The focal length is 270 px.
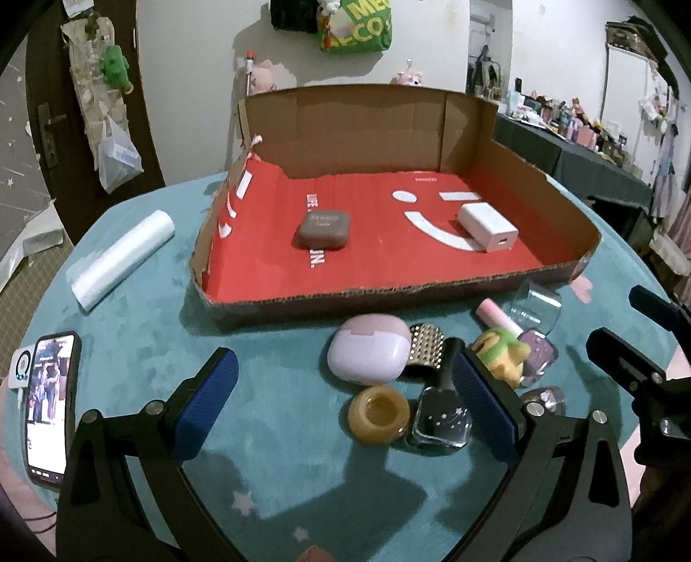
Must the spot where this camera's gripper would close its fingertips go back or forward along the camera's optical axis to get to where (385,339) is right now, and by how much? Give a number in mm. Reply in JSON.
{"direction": "forward", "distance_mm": 19}

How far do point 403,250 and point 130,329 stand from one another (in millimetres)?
272

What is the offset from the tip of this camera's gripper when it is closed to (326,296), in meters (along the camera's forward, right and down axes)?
(0.031, -0.010, -0.023)

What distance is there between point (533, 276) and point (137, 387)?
0.333m

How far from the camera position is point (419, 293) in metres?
0.172

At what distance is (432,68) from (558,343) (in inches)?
56.41

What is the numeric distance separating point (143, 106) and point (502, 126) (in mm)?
1896

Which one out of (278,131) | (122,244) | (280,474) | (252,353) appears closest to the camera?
(280,474)

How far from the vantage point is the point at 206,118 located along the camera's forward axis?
1.094m

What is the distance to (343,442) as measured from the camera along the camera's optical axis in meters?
0.133

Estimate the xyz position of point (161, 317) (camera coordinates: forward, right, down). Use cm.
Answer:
(19.7, -16.3, 3.7)

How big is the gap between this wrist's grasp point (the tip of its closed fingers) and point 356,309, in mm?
57

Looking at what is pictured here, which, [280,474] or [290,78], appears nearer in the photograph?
[280,474]

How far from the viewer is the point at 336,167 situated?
1.222ft

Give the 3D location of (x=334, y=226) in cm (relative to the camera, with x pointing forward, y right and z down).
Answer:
(25.0, -0.8, -4.7)

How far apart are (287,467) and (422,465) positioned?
0.077 m

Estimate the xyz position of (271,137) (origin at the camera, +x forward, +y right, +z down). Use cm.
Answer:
(32.5, -10.0, -19.3)

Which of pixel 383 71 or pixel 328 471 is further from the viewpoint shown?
pixel 383 71

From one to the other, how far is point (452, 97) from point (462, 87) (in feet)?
3.915

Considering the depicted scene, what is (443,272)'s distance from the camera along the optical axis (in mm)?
229

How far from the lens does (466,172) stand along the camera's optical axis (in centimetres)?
39.0

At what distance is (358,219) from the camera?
11.38 inches

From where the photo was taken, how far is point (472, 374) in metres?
0.089

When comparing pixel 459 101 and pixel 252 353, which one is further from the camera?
pixel 459 101

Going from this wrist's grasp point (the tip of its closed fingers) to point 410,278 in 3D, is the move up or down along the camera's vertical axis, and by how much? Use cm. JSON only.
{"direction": "up", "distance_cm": 3.3}

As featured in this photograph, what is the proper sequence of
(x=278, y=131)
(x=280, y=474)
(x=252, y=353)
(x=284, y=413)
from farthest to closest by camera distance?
(x=278, y=131)
(x=252, y=353)
(x=284, y=413)
(x=280, y=474)

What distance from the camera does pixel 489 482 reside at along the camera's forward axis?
0.104 m
